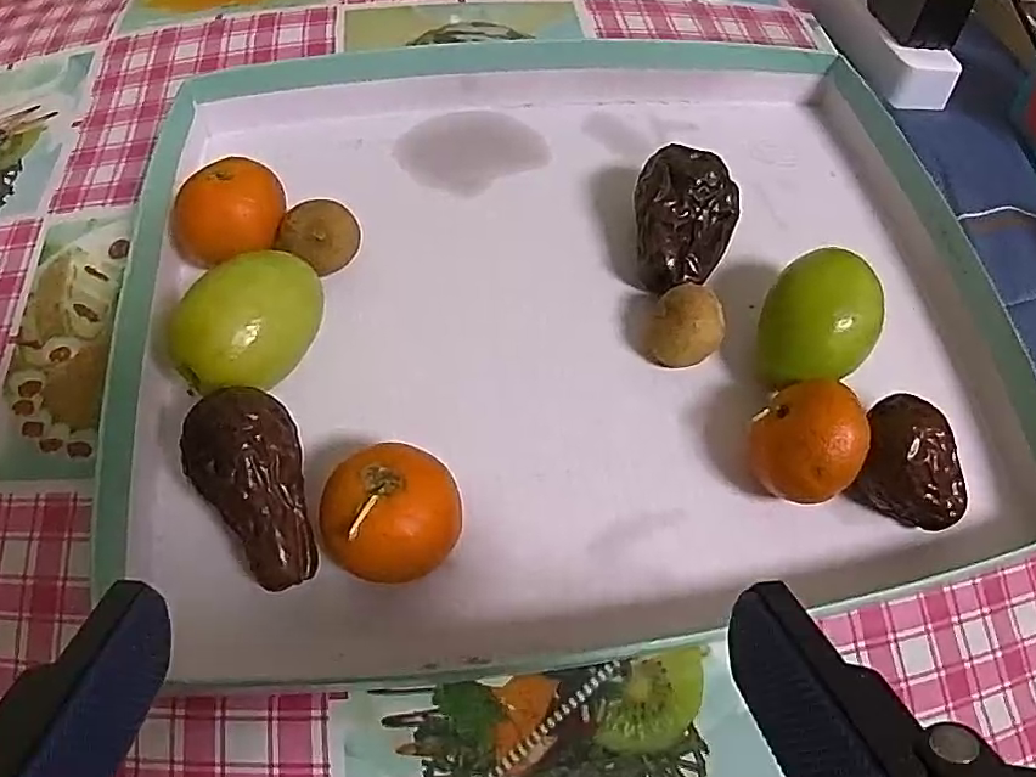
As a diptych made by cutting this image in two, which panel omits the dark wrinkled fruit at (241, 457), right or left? Right.
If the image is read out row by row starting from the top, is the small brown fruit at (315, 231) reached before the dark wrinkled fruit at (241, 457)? Yes.
